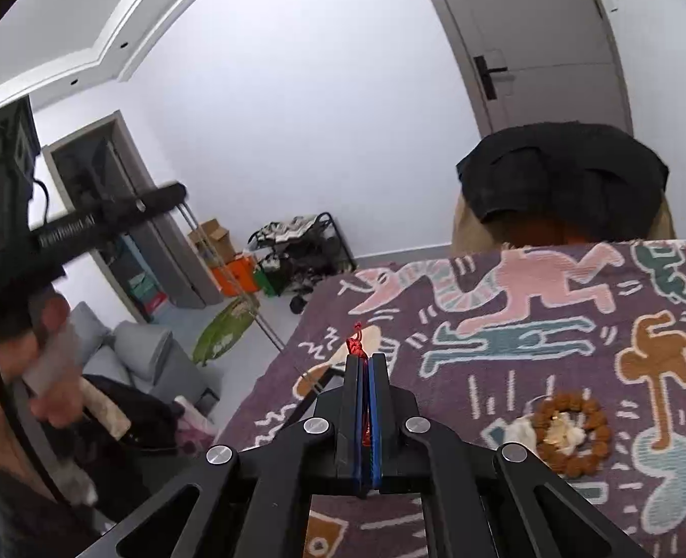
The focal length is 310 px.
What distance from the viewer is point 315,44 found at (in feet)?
4.480

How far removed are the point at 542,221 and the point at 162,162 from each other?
2768 millimetres

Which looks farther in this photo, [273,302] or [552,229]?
[273,302]

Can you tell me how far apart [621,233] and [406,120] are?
133.1 centimetres

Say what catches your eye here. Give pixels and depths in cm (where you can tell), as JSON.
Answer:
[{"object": "patterned purple cloth", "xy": [509, 290], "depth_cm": 41.6}, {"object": "brown bead bracelet", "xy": [572, 435]}, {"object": "red cord", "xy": [356, 343]}]

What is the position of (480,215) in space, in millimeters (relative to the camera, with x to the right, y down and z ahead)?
(278, -130, 584)

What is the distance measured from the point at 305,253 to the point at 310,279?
191 mm

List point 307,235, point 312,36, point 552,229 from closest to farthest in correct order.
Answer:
point 552,229
point 312,36
point 307,235

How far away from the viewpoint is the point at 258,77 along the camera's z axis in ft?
5.204

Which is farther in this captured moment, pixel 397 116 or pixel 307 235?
pixel 307 235

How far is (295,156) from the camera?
1848mm

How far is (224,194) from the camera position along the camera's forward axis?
7.373 feet

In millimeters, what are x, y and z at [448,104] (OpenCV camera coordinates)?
(524, -892, 1344)

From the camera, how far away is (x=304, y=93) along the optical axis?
1575mm

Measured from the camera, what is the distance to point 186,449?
3.894 feet

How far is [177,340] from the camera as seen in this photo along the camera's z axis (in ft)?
8.326

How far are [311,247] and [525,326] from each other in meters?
1.742

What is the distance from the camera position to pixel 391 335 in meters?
0.454
